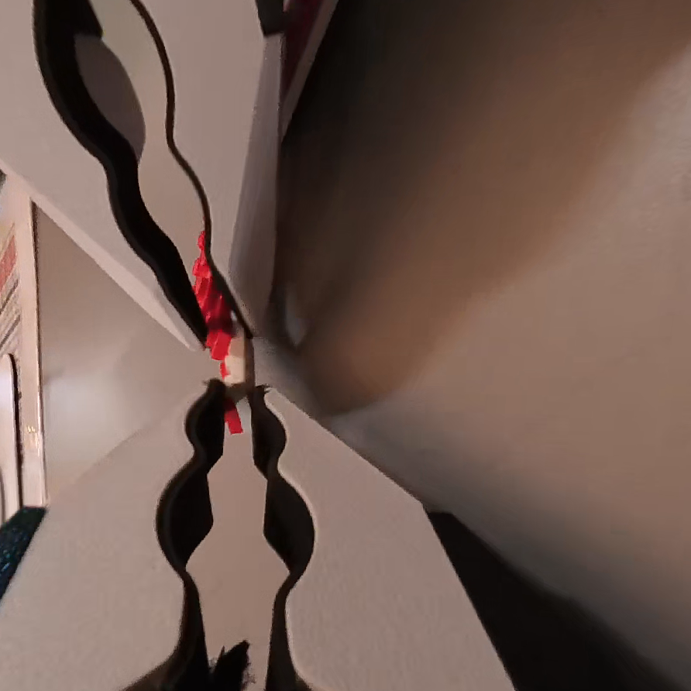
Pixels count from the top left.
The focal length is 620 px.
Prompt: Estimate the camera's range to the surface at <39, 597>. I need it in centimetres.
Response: about 6.9 centimetres

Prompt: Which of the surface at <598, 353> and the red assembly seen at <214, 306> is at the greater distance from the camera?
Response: the red assembly seen at <214, 306>

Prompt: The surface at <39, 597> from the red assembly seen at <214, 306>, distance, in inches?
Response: about 3.8 inches

